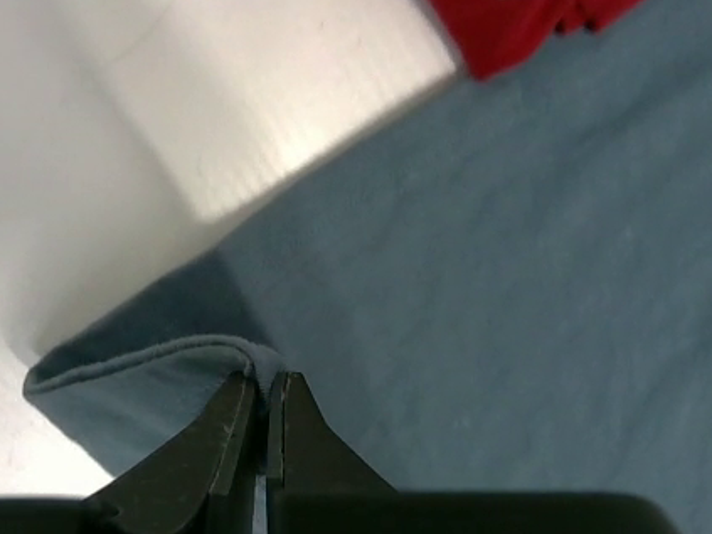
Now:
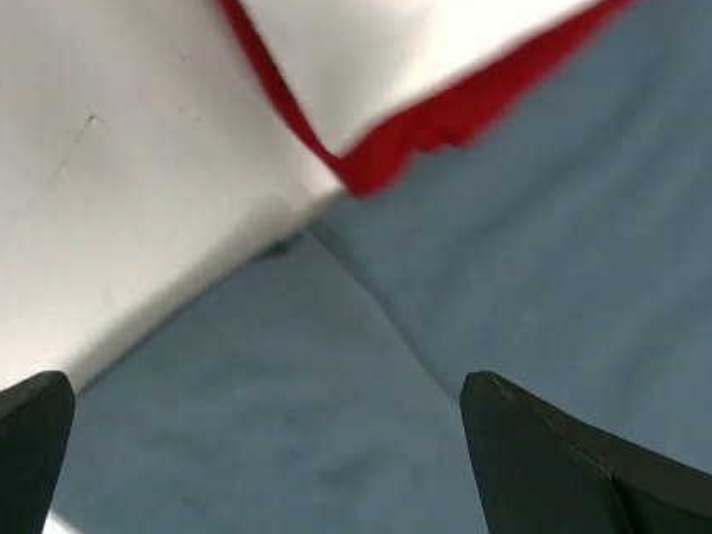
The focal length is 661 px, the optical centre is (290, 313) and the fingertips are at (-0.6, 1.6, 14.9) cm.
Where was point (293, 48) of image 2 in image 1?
out of view
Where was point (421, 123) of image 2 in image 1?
out of view
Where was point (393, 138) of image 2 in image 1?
[538, 3]
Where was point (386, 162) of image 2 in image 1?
[521, 36]
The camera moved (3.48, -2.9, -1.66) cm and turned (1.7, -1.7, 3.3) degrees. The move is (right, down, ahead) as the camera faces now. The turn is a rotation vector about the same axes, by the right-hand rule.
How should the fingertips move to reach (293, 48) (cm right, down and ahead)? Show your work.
In image 1: out of view, so can't triangulate
Depth by eye ~ 14.0 cm
Right of the camera = (x - centre x) * depth / focal length = (293 - 290) * 14.0 / 661 = 0.1 cm
Down from the camera = (y - centre y) * depth / focal length = (48 - 313) * 14.0 / 661 = -5.6 cm
Offset = (right, down, depth) - fingertips = (0.1, -5.6, 14.0) - (-0.6, 1.6, 14.9) = (0.7, -7.2, -0.9) cm
Between the fingers? no
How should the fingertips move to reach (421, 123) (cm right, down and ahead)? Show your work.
In image 1: out of view, so can't triangulate
Depth by eye ~ 18.6 cm
Right of the camera = (x - centre x) * depth / focal length = (421 - 290) * 18.6 / 661 = 3.7 cm
Down from the camera = (y - centre y) * depth / focal length = (123 - 313) * 18.6 / 661 = -5.3 cm
Offset = (right, down, depth) - fingertips = (3.7, -5.3, 18.6) - (-0.6, 1.6, 14.9) = (4.3, -6.9, 3.7) cm
Between the fingers? no
